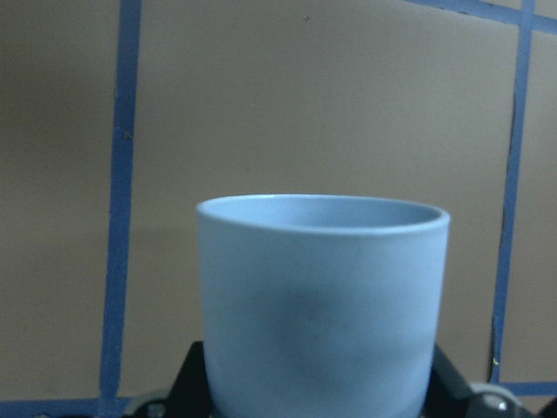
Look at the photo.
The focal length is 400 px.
> The cup: nearer than 0.09 m to the end effector's fingertips? True or false?
true
